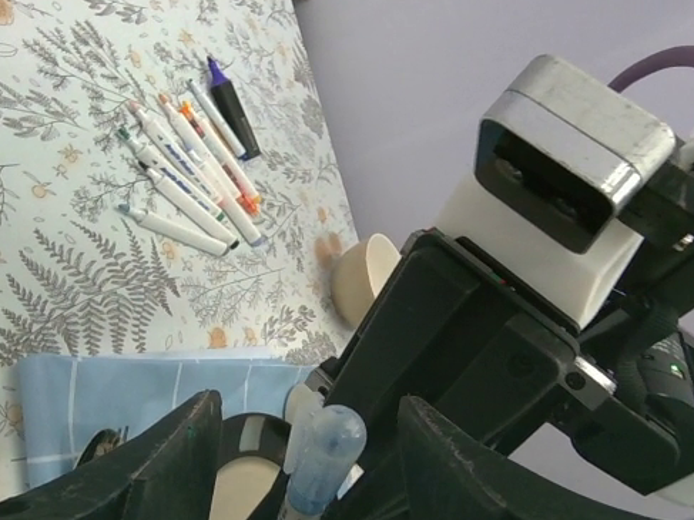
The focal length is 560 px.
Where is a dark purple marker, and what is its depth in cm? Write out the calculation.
Pixel: (225, 96)
Endpoints: (208, 62), (254, 155)
Apparent size = sqrt((254 - 208)^2 + (155 - 62)^2) = 104 px
Physical size ≈ 9.4 cm
Distance from the camera = focal length * physical size / apparent size = 560 * 9.4 / 104 = 50.6 cm
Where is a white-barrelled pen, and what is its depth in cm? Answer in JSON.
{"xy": [151, 221], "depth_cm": 41.0}
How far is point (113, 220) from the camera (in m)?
0.39
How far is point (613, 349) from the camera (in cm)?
24.2
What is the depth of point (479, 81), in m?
0.70
